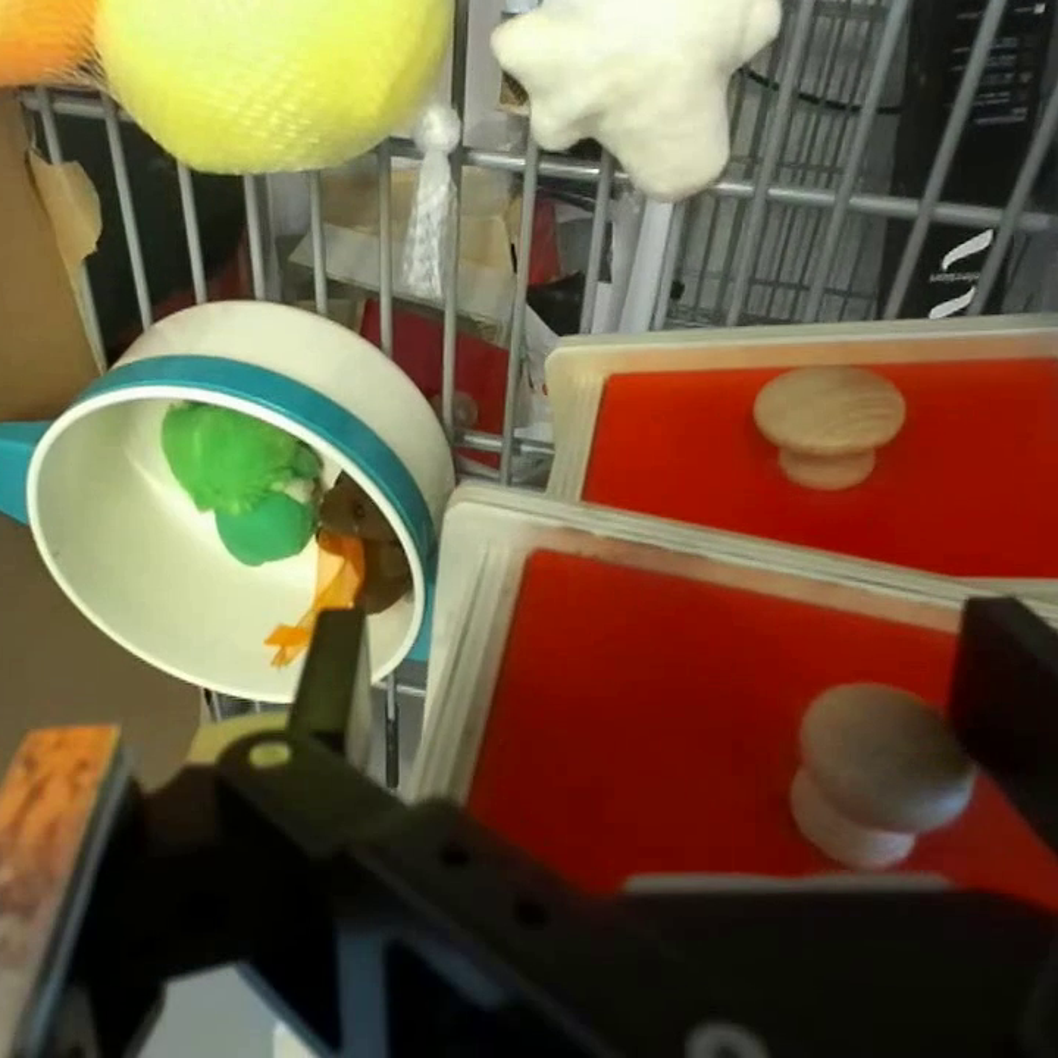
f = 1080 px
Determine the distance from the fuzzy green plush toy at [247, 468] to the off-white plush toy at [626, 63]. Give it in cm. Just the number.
16.8

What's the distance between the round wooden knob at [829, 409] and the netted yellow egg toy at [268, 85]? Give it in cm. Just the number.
14.6

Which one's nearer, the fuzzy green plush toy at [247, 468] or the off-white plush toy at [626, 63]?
off-white plush toy

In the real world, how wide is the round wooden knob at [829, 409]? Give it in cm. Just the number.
3.2

